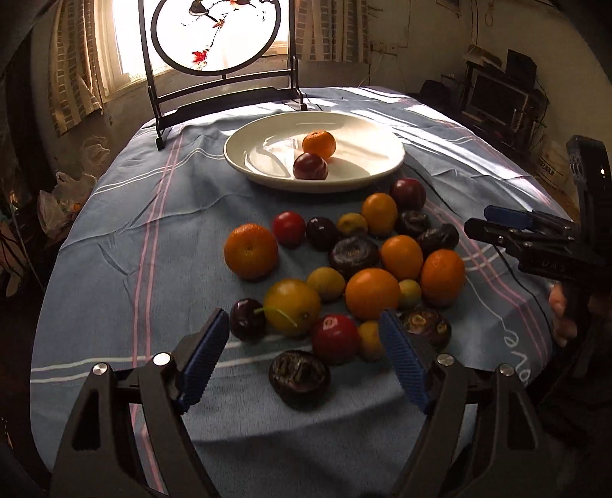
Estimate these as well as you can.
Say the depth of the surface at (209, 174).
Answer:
Approx. 28.0 cm.
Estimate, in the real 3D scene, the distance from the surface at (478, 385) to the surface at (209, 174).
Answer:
Approx. 32.6 cm.
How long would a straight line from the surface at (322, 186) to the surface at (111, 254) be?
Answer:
Approx. 25.4 cm.
